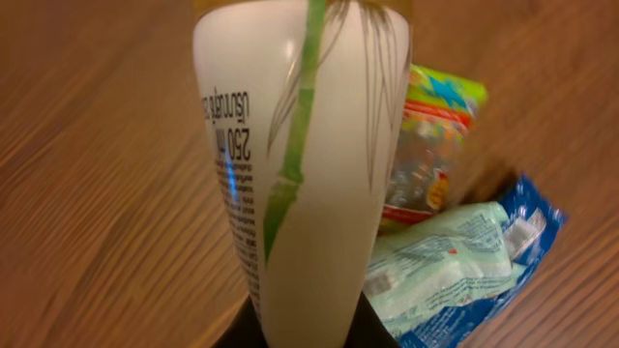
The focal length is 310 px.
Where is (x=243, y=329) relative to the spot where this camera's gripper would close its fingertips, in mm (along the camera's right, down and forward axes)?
(-12, -4, -34)

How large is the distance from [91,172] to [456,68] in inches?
12.06

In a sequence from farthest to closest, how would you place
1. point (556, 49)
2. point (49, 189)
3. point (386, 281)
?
point (49, 189), point (556, 49), point (386, 281)

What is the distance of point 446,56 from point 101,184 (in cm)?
29.6

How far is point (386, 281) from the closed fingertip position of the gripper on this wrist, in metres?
0.129

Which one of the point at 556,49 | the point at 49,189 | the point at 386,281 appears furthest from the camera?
the point at 49,189

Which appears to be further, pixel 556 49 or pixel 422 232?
pixel 556 49

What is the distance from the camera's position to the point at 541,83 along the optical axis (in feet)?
0.780

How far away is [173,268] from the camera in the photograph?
10.50 inches

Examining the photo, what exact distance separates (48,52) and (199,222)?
7.19 inches

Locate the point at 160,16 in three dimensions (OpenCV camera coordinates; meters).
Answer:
(-0.115, -0.122, 0.244)

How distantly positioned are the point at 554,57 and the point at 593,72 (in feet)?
0.102

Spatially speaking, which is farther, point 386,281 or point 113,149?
point 113,149

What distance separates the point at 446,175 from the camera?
24.2cm

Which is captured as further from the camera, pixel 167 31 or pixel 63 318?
pixel 63 318

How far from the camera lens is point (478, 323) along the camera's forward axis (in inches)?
9.07

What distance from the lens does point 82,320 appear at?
0.903 ft

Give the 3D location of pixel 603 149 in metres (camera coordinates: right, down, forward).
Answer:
(0.230, -0.018, 0.241)

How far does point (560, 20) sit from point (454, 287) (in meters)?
0.212

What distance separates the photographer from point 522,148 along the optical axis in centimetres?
24.3

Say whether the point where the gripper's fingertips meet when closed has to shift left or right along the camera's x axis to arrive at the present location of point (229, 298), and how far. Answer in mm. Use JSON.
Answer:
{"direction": "left", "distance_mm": 66}

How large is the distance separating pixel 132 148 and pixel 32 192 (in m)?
0.098

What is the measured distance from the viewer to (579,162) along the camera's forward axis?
24.3 centimetres

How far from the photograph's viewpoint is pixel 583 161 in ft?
0.796

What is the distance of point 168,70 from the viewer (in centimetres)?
24.8

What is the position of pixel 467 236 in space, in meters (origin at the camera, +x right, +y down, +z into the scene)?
(0.108, 0.043, 0.209)

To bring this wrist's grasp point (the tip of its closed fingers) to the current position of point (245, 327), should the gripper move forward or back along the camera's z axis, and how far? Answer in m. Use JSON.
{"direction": "back", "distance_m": 0.033}
